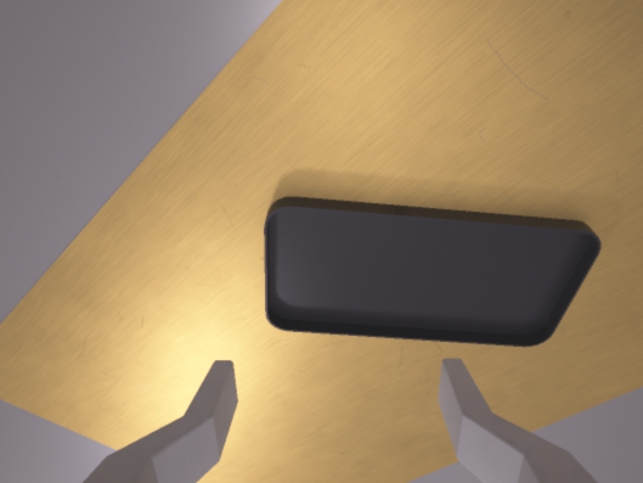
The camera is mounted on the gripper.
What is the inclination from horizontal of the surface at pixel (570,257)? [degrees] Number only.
0
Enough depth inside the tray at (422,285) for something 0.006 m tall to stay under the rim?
yes
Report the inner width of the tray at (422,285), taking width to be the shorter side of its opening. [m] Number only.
0.094
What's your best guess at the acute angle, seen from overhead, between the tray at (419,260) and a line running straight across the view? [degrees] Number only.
4
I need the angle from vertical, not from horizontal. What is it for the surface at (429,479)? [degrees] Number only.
89
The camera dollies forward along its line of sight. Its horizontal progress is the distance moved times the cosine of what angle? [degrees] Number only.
56
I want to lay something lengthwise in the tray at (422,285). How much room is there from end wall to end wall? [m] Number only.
0.193
